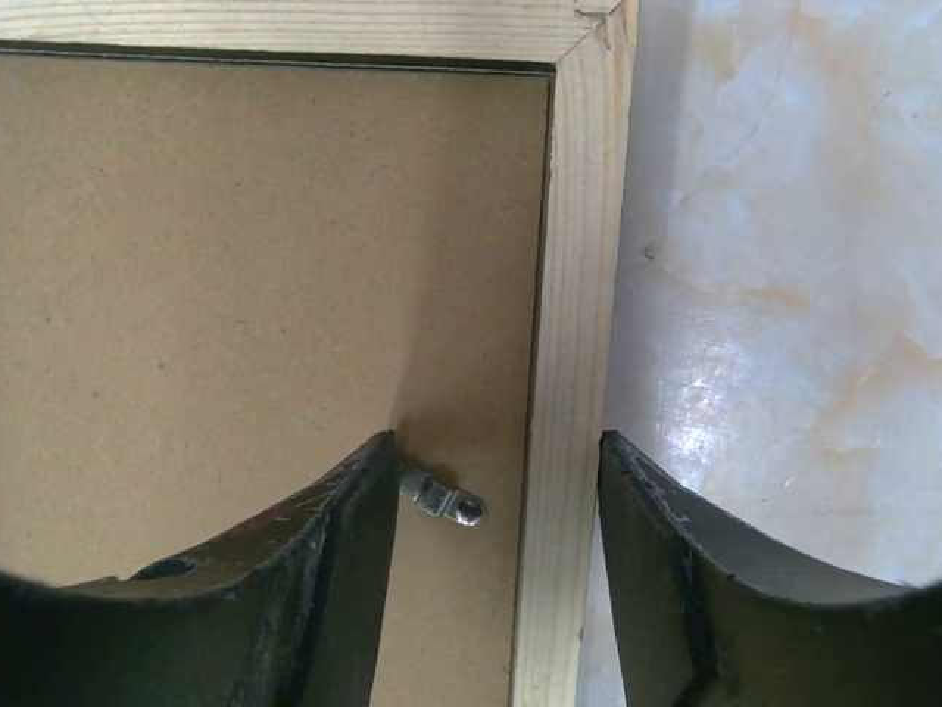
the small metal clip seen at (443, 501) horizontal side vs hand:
left
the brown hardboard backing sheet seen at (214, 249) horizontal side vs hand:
left
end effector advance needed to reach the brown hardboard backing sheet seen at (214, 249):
36 millimeters
